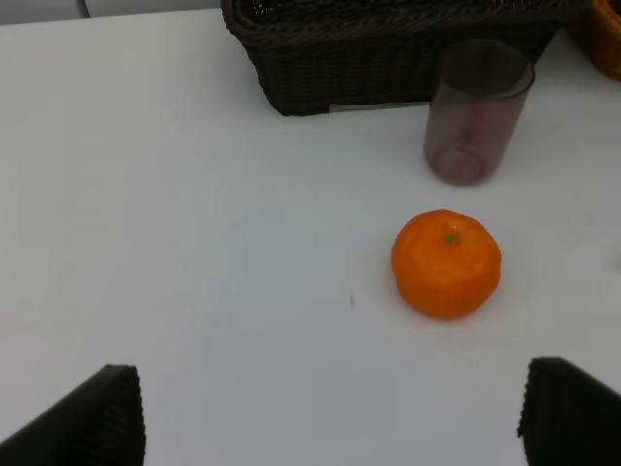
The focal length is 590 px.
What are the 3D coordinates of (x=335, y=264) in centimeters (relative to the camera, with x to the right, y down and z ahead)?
(2.0, 2.7, 45.4)

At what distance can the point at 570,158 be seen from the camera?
1.687 ft

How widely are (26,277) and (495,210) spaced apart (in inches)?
14.59

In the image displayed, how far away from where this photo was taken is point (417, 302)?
1.338 ft

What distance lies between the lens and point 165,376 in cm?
40.3

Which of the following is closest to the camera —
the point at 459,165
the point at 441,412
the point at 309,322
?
the point at 441,412

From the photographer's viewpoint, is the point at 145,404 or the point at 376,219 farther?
the point at 376,219

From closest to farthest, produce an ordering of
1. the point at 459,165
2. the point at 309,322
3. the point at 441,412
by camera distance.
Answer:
1. the point at 441,412
2. the point at 309,322
3. the point at 459,165

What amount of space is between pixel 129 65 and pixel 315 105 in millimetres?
199

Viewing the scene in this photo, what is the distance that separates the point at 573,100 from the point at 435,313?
28.3 cm

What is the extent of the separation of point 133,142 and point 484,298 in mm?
331

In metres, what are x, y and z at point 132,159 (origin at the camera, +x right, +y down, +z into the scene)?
(-0.155, -0.062, 0.521)

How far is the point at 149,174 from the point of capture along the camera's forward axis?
51.1cm

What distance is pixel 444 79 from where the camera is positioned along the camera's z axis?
0.436m

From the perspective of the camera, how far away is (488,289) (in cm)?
39.7

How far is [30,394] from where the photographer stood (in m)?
0.397

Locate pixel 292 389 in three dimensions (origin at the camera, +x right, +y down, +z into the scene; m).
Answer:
(-0.011, 0.107, 0.396)

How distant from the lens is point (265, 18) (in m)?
0.529

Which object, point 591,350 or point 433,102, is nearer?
point 591,350

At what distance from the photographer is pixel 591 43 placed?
1.918ft

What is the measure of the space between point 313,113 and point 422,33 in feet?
0.400

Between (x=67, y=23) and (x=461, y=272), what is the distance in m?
0.500

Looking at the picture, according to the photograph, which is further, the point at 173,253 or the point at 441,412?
the point at 173,253
